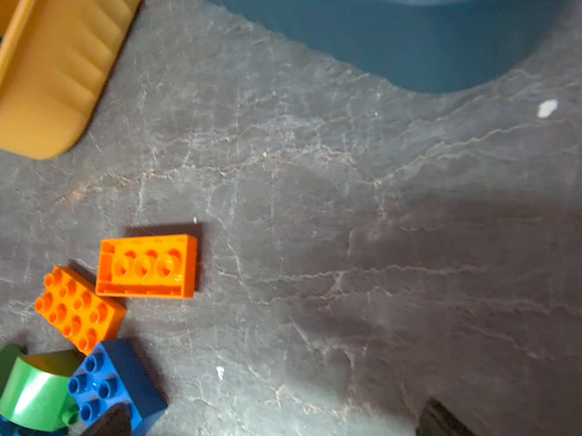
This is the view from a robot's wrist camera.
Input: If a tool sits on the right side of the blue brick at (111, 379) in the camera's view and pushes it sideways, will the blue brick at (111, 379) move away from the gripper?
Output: yes
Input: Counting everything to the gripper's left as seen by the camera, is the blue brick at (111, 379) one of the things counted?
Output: yes
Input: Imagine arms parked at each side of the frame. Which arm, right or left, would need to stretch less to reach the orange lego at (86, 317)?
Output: left
